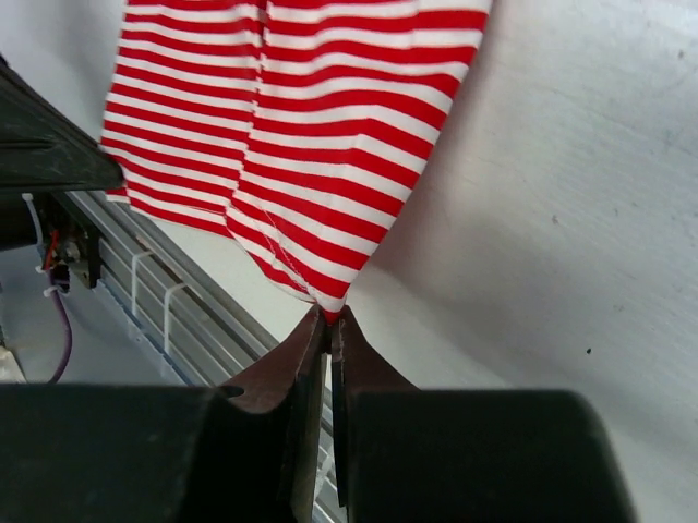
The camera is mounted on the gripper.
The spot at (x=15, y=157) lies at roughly 21.7 cm from the camera.
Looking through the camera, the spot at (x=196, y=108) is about 20.0 cm away.
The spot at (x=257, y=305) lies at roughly 24.1 cm from the camera.
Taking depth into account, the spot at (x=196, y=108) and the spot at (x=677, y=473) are 23.1 cm apart.
